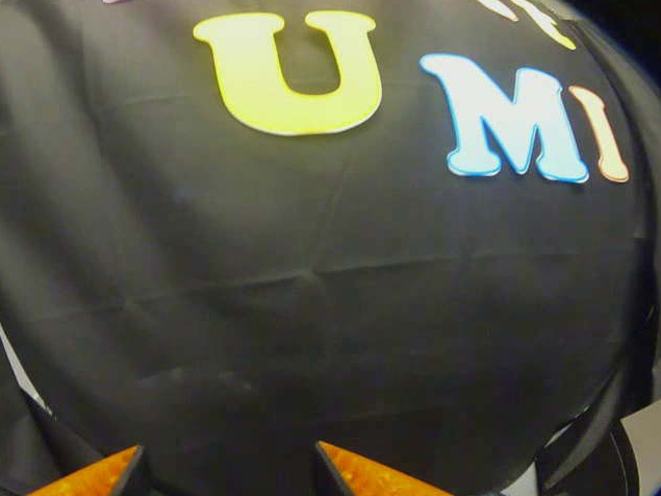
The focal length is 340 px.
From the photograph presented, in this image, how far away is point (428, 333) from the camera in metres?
0.645

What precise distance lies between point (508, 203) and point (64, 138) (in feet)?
2.633

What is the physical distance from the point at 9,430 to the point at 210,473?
1.491ft

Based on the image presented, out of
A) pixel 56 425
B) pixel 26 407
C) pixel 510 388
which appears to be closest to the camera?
pixel 26 407

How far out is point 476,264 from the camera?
636 millimetres

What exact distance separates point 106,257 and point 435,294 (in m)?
0.592

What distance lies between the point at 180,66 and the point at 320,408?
31.05 inches

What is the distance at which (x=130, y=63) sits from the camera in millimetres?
437

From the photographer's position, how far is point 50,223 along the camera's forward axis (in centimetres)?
40.8

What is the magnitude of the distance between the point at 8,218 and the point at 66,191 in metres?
0.113

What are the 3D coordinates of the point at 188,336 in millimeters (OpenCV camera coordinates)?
(-241, 172, 531)

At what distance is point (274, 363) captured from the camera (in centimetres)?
58.8

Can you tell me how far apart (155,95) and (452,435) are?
1.028 metres

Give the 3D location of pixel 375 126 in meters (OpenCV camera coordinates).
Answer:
(0.092, -0.250, 0.578)

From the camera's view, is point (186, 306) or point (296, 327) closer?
point (186, 306)

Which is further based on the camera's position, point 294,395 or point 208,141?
point 294,395

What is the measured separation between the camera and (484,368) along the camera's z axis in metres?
0.674

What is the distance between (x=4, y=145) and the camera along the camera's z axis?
34.5cm

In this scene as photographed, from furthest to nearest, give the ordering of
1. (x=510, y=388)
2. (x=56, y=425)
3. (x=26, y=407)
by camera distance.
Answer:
(x=510, y=388) → (x=56, y=425) → (x=26, y=407)

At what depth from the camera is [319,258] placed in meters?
0.585

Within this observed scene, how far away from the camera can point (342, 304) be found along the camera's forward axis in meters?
0.605

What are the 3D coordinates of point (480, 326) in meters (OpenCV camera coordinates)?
(0.326, 0.167, 0.658)
